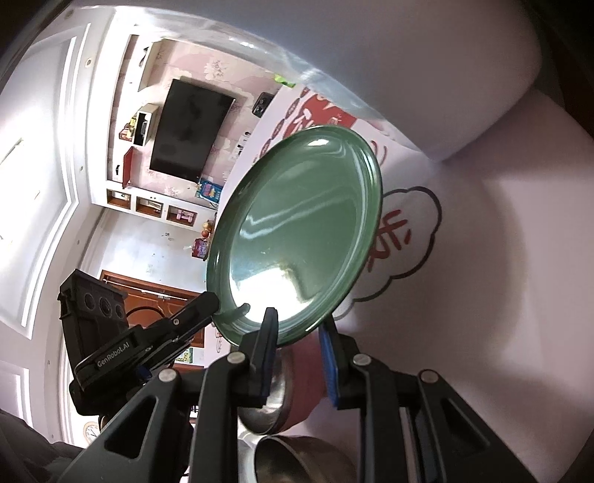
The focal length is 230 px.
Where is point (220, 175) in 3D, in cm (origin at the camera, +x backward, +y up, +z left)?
(-236.0, 90.6, 87.7)

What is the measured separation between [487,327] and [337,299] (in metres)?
0.090

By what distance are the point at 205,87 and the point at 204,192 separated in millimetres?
1249

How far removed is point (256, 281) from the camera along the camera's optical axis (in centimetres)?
16.9

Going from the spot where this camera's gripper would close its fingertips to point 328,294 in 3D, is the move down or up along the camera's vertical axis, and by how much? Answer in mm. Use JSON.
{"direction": "up", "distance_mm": 19}

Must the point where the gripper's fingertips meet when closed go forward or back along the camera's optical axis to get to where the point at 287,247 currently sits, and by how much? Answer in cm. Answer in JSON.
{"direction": "forward", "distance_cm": 2.5}

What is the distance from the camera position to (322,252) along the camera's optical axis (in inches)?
5.08

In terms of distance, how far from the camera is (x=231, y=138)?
1986 mm

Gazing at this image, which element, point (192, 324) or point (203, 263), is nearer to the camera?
point (192, 324)

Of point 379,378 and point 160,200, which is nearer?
point 379,378

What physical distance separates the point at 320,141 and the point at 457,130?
0.097 metres

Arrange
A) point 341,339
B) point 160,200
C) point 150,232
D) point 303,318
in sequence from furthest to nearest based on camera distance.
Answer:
point 150,232, point 160,200, point 303,318, point 341,339

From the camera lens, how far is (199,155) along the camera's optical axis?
202.1cm

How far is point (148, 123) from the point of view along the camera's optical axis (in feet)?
4.886

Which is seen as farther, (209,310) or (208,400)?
(209,310)

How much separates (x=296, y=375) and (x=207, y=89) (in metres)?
2.147

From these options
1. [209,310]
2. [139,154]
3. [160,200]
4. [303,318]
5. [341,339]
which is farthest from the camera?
[160,200]

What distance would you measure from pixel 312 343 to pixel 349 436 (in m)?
0.090

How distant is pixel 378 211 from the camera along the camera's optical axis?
9.4 centimetres

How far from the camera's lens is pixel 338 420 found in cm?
15.5

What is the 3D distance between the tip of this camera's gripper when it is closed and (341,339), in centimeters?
4.3

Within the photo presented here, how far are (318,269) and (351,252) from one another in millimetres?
29

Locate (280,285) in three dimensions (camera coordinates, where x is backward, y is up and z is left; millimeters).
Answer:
(-148, -19, 11)

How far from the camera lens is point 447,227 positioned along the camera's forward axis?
0.406 ft

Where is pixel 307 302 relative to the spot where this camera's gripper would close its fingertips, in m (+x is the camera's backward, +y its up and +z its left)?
(0.006, 0.011, -0.004)

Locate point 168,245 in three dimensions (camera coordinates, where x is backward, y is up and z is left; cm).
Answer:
(-358.3, 17.5, 230.5)

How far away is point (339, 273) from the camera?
10.8 cm
